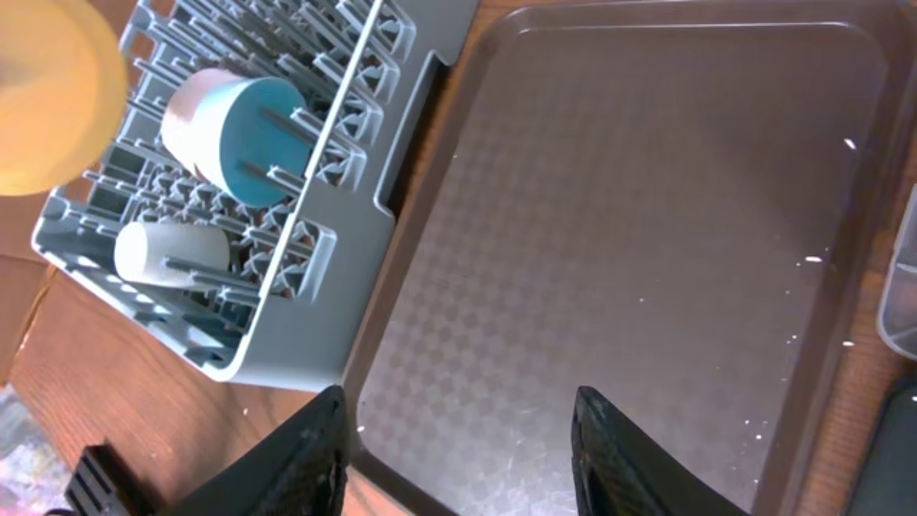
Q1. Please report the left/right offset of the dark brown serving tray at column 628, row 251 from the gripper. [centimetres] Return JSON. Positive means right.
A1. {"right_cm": 11.4}

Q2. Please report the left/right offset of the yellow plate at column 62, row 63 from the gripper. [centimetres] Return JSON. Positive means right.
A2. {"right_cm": -30.8}

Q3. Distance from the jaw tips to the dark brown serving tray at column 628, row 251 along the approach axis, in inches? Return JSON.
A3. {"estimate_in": 8.3}

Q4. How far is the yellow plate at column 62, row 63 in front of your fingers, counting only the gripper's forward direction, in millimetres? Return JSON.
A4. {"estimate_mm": 315}

